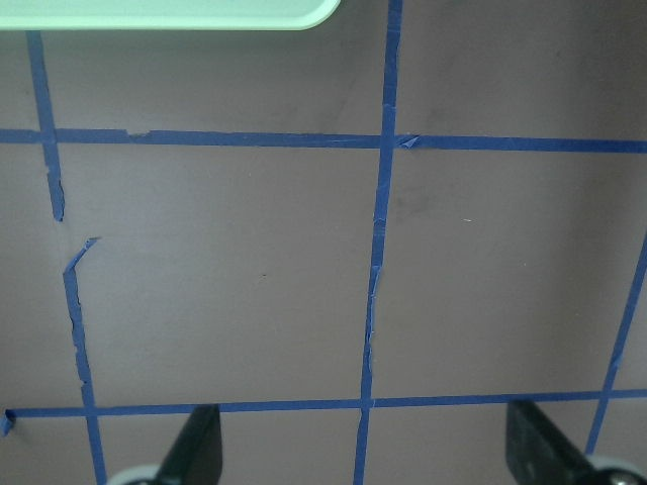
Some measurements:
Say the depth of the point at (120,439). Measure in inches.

16.7in

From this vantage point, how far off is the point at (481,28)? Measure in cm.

33.2cm

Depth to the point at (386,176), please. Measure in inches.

14.3in

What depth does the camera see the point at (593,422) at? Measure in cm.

46.7cm

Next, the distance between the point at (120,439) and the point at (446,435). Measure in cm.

30.4cm

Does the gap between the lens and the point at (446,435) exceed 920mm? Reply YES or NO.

NO

